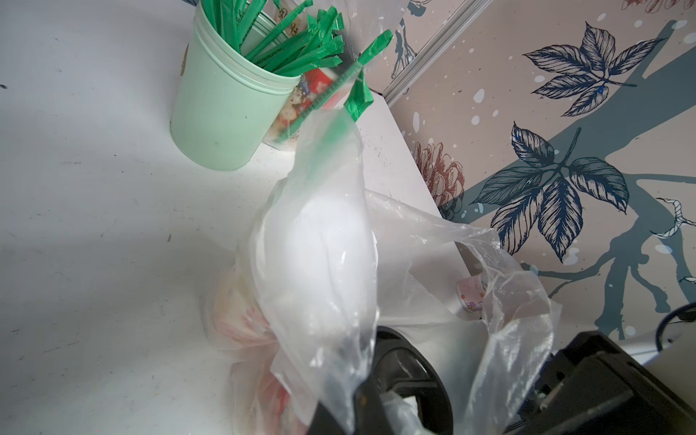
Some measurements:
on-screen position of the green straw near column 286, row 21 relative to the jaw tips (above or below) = above
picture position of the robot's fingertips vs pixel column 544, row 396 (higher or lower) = higher
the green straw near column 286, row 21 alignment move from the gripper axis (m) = 0.066 left and 0.143 up
